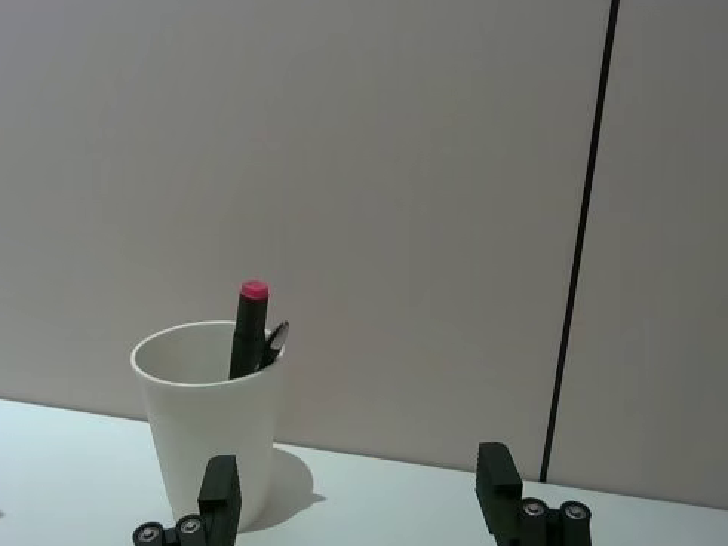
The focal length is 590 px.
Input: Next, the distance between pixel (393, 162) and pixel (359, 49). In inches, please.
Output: 2.8 in.
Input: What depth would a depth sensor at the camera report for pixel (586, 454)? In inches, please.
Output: 15.8 in.
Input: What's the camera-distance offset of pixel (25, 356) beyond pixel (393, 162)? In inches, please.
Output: 4.2 in.
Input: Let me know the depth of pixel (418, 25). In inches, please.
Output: 13.6 in.
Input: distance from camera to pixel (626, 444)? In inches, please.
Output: 15.5 in.
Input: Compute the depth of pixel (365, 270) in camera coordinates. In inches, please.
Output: 15.6 in.
